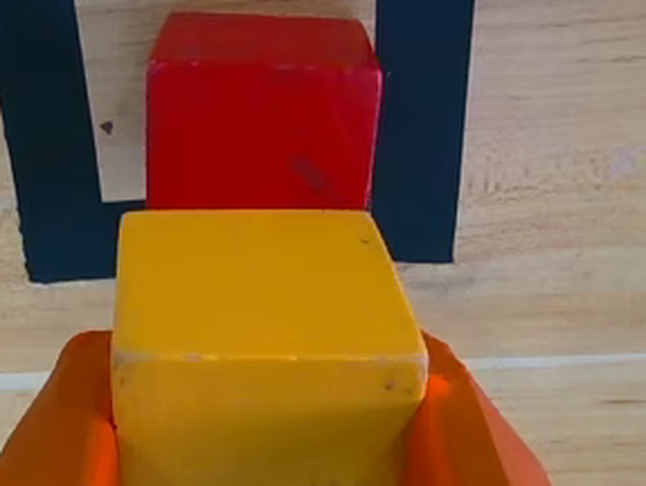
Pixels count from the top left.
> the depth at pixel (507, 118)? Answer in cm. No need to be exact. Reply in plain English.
The camera sees pixel (507, 118) at a depth of 20cm.
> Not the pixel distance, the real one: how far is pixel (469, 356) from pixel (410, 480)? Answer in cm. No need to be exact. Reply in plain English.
As the crow flies, pixel (469, 356) to pixel (410, 480) is 11cm.
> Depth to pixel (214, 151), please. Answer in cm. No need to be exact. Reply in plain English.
Pixel (214, 151) is at a depth of 15cm.
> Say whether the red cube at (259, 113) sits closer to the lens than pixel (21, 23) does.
Yes
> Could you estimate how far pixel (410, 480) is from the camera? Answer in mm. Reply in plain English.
Pixel (410, 480) has a depth from the camera of 122mm.
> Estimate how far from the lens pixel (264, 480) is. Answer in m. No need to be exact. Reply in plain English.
Pixel (264, 480) is at a depth of 0.12m.
